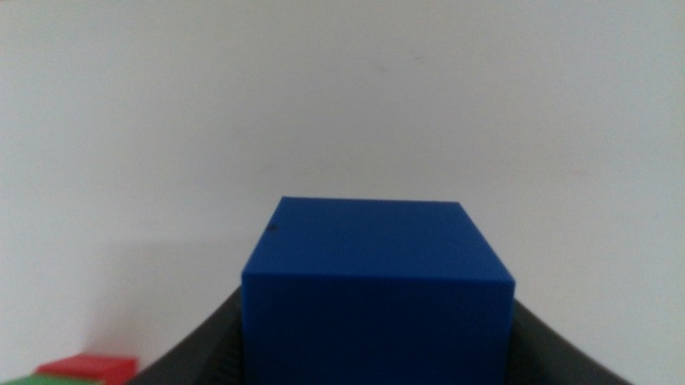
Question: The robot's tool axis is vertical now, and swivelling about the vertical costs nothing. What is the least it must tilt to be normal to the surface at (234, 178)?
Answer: 0°.

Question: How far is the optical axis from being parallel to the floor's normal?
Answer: 9°.

